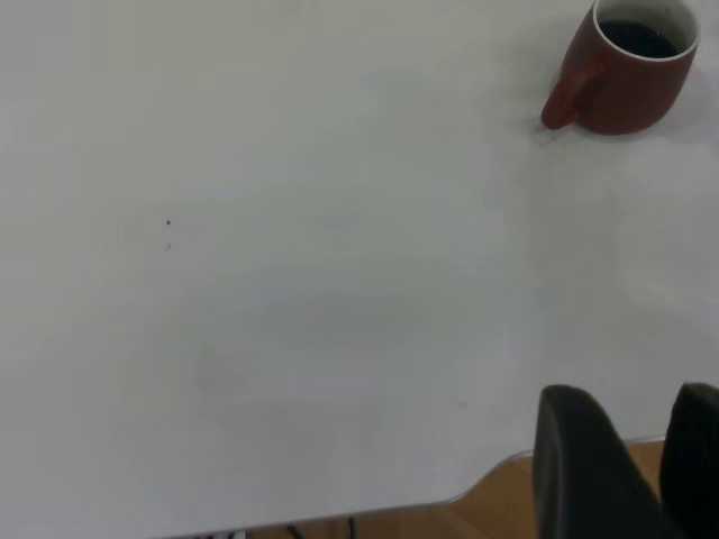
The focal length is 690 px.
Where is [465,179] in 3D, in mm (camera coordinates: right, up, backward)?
(78, 79, -547)

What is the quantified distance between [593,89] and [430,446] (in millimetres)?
296

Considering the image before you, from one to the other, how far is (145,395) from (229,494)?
0.299 ft

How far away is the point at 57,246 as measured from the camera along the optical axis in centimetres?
52.5

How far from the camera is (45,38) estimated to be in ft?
2.04

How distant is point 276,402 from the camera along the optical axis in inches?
18.47

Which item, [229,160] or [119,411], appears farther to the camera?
[229,160]

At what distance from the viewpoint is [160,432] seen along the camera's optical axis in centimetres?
46.1

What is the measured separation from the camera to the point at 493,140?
1.848ft

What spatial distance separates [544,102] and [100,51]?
388 millimetres

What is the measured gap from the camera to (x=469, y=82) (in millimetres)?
591

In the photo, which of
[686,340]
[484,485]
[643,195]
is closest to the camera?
[484,485]

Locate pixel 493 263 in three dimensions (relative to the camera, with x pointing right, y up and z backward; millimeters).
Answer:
(95, 11, -514)

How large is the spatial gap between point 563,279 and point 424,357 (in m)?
0.12

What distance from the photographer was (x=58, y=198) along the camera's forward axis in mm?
545

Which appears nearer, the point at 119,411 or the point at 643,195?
the point at 119,411

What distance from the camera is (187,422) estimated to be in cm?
46.4

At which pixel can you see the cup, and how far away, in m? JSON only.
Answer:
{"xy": [624, 79], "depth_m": 0.508}
